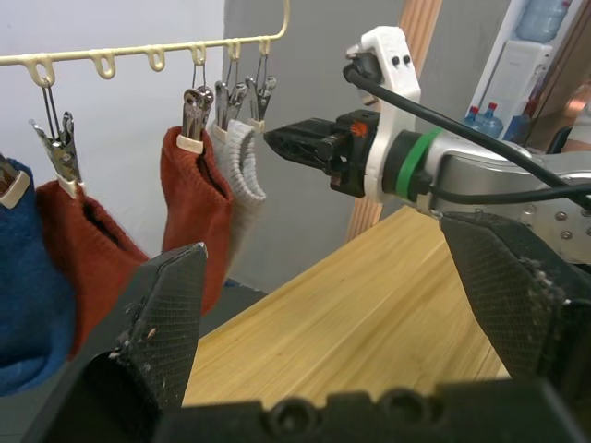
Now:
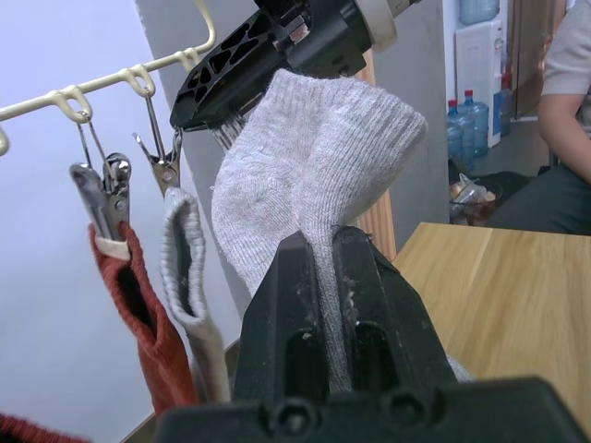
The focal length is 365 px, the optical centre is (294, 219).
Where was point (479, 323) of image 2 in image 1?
[417, 289]
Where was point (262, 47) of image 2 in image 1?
moved
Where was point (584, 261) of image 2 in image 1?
hidden
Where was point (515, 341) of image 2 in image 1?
[436, 308]
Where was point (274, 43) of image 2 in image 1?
moved
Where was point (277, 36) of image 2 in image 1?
moved
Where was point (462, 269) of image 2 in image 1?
[421, 250]
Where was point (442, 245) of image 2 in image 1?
[414, 228]
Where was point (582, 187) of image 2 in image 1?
hidden
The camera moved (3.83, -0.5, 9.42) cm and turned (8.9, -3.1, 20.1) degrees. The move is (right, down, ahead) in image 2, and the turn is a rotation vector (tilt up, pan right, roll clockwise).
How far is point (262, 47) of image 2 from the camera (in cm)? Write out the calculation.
In image 1: it moved, so can't triangulate
Depth by eye: about 16.5 cm
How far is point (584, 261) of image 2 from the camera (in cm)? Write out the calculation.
In image 1: hidden, so can't triangulate
Depth by eye: about 39.7 cm
